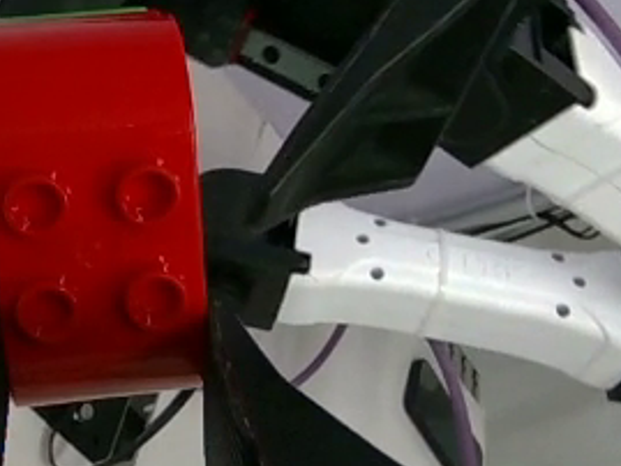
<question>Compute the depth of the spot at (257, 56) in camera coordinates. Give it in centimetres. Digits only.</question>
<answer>28.6</answer>
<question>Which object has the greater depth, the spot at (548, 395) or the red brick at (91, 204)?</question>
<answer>spot at (548, 395)</answer>
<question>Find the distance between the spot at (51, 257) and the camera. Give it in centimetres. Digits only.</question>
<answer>12.6</answer>
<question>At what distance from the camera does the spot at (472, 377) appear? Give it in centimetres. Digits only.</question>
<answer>111.9</answer>
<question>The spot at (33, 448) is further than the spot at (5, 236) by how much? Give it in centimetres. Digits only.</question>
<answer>37.1</answer>
